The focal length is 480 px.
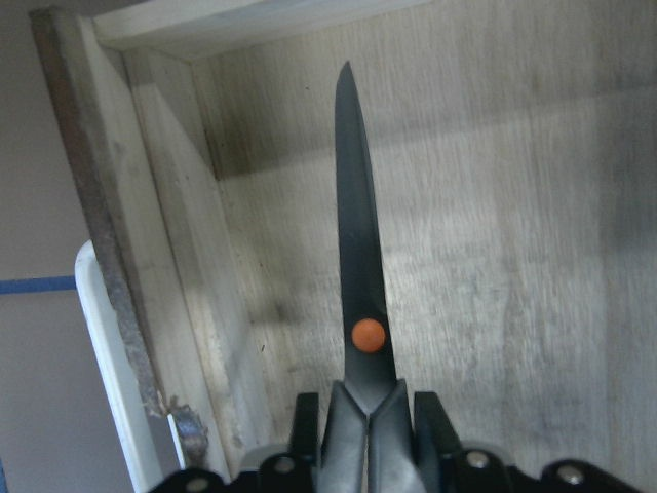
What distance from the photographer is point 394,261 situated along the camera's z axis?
212 millimetres

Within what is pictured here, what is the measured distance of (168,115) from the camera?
185 millimetres

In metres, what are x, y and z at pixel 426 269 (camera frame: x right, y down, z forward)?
(0.043, 0.009, 0.210)

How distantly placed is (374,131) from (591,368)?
14.1 cm

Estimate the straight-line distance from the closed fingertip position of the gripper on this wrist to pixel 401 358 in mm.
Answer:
65

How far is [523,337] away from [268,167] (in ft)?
0.444

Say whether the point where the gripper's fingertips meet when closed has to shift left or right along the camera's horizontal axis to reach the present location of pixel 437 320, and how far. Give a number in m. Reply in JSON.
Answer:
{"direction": "right", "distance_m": 0.036}

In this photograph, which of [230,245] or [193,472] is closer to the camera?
[193,472]

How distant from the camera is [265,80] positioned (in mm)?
202

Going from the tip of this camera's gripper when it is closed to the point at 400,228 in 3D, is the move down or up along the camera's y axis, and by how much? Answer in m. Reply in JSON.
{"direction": "up", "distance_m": 0.067}

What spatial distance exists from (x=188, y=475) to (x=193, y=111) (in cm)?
14.8

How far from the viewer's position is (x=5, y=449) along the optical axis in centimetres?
36.2

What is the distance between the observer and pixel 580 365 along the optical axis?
211 mm

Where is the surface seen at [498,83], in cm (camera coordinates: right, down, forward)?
(6.7, -6.6, 19.1)

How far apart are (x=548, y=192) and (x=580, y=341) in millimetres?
68

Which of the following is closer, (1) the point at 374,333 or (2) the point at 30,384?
(1) the point at 374,333

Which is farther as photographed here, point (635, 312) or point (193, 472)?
point (635, 312)

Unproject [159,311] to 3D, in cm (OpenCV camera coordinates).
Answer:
(-6.1, 2.3, 17.2)

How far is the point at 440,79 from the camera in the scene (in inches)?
7.60

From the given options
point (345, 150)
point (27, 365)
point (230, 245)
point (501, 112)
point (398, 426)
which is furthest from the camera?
point (27, 365)

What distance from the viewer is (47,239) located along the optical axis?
1.085 ft

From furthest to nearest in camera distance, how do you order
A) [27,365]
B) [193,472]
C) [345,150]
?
[27,365], [345,150], [193,472]

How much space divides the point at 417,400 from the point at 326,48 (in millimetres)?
140

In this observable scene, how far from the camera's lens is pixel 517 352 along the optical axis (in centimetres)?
21.3

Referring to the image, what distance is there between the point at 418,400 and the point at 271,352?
0.322ft

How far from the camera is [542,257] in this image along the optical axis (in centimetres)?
20.3

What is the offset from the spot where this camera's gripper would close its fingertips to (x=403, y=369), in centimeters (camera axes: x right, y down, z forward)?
(2.2, -0.2, 6.2)
